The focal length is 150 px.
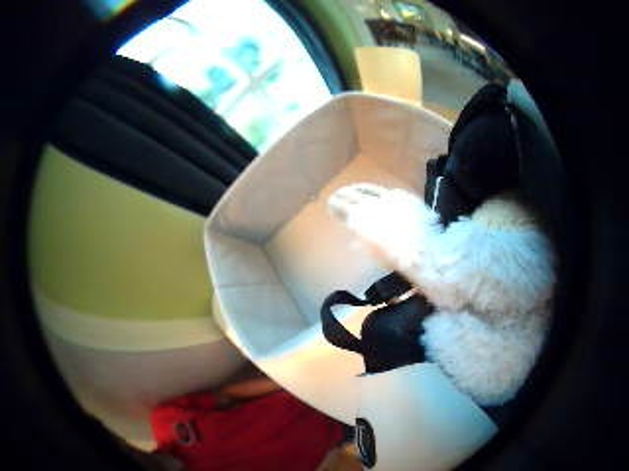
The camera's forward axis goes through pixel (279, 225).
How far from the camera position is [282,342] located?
0.607ft

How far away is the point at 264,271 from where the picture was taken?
1.029 feet

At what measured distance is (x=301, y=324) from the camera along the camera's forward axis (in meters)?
0.25
